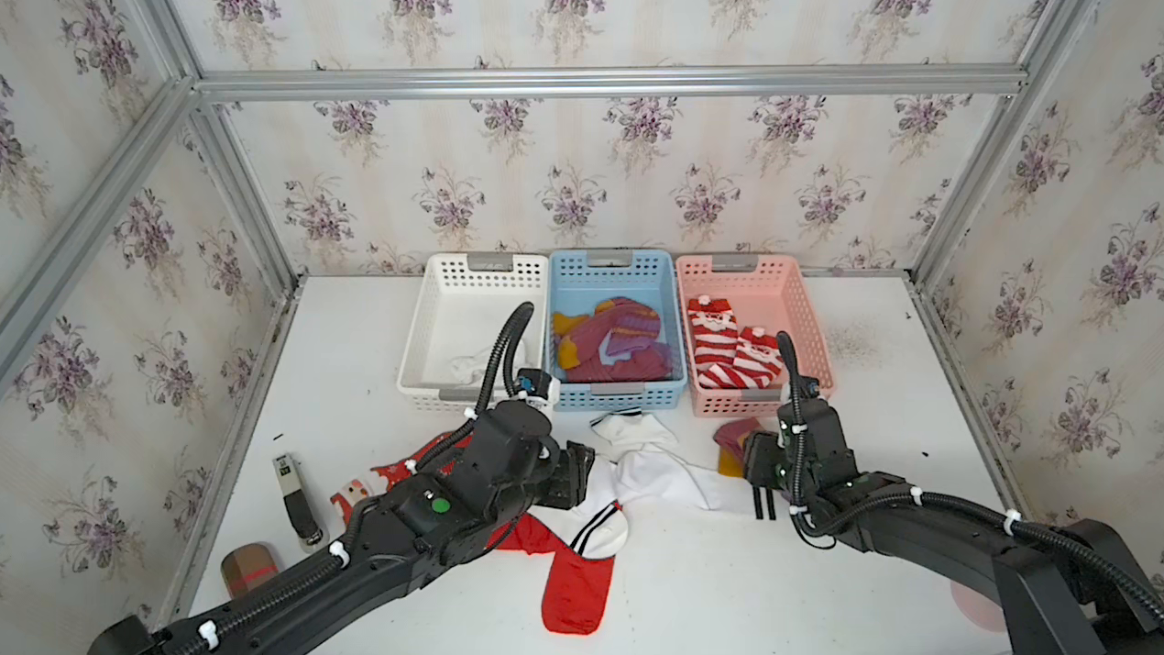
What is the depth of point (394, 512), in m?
0.552
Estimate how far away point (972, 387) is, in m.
1.128
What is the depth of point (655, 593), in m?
0.857
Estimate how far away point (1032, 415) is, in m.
1.012
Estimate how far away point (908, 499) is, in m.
0.600
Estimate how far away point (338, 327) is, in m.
1.204
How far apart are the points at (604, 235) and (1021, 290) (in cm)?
66.4
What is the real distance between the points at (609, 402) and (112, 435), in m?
0.642
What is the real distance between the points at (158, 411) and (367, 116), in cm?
51.6
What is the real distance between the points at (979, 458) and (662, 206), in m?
0.631
